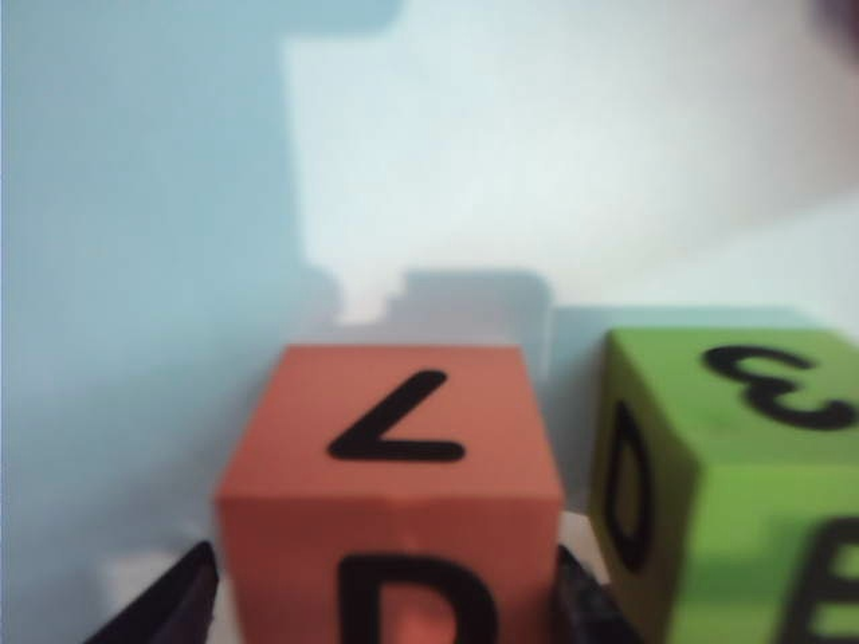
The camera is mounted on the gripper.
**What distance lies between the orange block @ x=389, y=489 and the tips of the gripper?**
Around 1.9cm to the orange block @ x=389, y=489.

